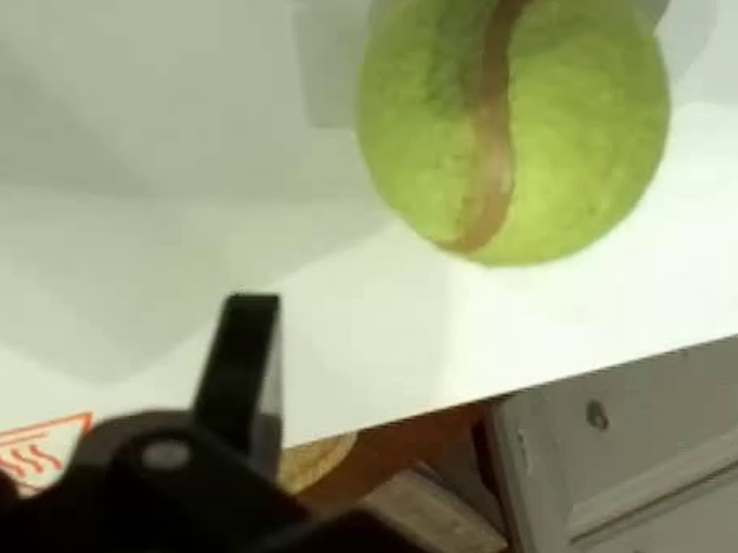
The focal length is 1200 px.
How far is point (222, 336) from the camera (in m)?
0.143
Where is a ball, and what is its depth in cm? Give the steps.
Position in the image: (513, 79)
Endpoints: (358, 107), (670, 107)
Span in pixels = 670 − 358 = 312 px
True span ≈ 6.1 cm
Depth = focal length × true span ÷ span in pixels = 1200 × 6.1 ÷ 312 = 23.5 cm
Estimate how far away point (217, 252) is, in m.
0.315
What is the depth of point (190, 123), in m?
0.280
